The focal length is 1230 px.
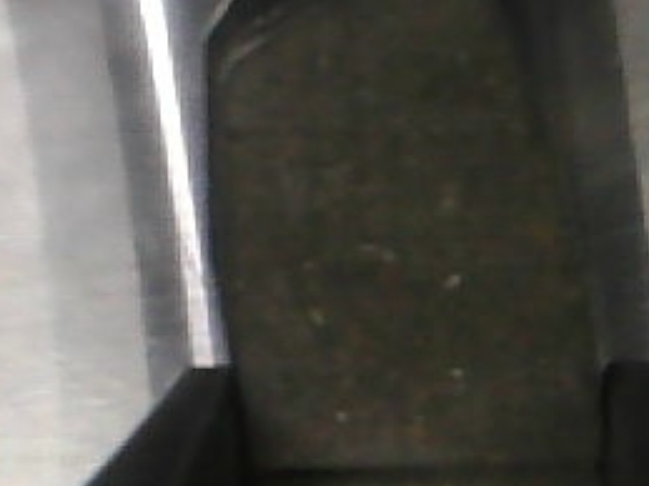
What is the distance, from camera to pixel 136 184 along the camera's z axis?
0.165 metres

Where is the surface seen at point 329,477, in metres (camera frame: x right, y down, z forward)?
(0.001, 0.021, 0.114)

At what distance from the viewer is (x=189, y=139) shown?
148 millimetres

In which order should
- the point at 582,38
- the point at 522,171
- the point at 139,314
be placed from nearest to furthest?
the point at 522,171 → the point at 582,38 → the point at 139,314

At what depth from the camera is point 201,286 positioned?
157mm

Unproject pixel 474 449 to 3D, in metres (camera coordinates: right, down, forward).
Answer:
(0.014, 0.018, 0.112)

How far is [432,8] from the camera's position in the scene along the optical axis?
0.108 meters

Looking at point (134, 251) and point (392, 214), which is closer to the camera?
point (392, 214)

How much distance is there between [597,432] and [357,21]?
0.043 metres

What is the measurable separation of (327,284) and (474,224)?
1.4cm

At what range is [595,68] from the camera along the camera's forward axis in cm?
13.9

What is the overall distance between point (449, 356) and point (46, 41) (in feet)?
0.265

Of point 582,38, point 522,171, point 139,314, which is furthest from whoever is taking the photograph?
point 139,314

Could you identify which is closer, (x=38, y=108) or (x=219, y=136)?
(x=219, y=136)

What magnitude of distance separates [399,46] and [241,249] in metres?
0.023

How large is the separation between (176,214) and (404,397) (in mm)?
52

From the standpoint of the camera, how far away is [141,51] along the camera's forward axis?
0.523 feet

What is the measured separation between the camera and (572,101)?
0.139 meters

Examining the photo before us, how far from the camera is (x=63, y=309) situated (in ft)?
0.568

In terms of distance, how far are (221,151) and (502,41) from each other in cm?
2.7

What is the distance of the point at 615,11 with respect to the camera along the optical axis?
0.138 meters

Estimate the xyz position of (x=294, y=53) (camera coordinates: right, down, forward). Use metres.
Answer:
(-0.003, -0.017, 0.109)
